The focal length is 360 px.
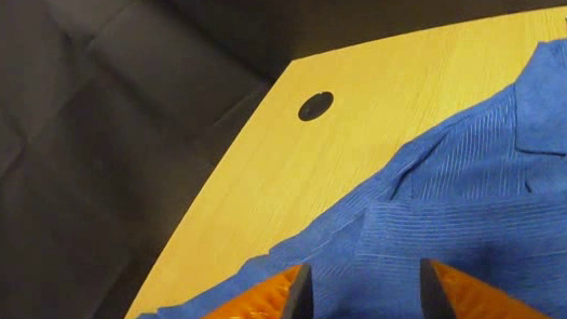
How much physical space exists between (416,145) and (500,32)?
0.212 meters

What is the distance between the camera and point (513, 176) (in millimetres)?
202

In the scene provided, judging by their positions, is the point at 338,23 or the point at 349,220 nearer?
the point at 349,220

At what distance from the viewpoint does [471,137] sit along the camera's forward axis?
9.94 inches

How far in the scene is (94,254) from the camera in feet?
2.399

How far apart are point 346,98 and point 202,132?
0.402 m

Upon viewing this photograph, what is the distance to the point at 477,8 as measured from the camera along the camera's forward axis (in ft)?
1.134

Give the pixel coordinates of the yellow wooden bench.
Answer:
[406,75]

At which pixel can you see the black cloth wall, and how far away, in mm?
[93,31], 550 mm

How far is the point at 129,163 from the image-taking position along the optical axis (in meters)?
0.679

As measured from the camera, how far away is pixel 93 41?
55.6 cm

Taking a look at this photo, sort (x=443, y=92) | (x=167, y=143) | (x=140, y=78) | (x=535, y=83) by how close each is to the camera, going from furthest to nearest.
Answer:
1. (x=167, y=143)
2. (x=140, y=78)
3. (x=443, y=92)
4. (x=535, y=83)

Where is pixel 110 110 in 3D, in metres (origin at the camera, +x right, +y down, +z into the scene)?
(-0.344, -0.096, 0.610)

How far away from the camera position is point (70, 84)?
0.537 meters

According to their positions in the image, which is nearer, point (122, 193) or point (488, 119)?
point (488, 119)

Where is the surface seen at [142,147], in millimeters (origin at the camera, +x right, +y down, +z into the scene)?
(-297, -21, 676)

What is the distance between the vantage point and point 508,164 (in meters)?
0.212

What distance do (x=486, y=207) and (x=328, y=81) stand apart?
0.339 m

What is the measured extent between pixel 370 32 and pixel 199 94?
1.254 feet
